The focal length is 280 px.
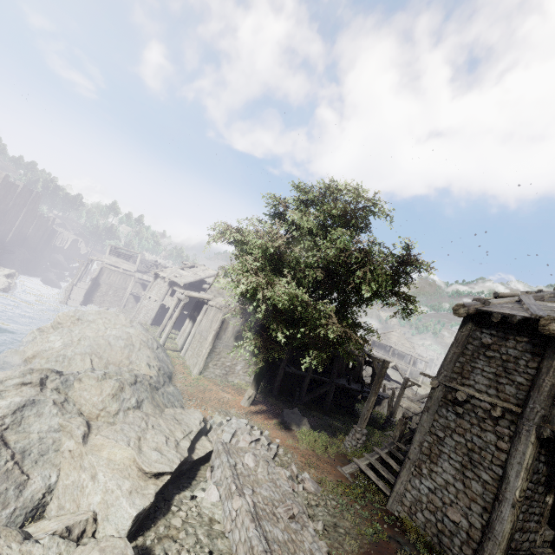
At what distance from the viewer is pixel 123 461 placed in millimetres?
7219

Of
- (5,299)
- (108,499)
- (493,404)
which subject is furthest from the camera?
(5,299)

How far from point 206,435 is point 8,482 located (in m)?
6.18

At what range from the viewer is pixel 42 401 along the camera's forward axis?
8062 mm

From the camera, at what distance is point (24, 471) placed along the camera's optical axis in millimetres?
6656

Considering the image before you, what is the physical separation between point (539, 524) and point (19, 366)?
21.9 metres

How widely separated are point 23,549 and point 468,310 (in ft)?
42.0

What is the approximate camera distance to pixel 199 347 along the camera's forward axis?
2106 centimetres

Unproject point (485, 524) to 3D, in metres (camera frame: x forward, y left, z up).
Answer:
(7.55, -5.65, -6.71)

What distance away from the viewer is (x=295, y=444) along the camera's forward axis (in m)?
13.0

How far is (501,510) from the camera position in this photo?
24.0 feet

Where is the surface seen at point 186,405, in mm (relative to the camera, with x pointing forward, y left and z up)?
(13906, 4541, -6410)

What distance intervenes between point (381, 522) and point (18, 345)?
71.3 ft

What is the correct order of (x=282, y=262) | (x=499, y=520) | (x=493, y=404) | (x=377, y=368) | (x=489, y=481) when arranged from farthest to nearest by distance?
(x=377, y=368), (x=282, y=262), (x=493, y=404), (x=489, y=481), (x=499, y=520)

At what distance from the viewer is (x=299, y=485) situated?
30.6ft

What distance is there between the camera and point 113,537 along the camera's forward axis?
5.23m

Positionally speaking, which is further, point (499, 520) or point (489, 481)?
point (489, 481)

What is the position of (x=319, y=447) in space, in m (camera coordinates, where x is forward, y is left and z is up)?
(13.30, -2.02, -8.17)

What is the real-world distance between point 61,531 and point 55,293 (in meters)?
44.7

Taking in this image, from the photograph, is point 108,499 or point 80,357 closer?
point 108,499

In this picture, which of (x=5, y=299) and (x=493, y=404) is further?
(x=5, y=299)

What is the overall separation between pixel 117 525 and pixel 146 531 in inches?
31.4

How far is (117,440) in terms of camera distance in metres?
7.51
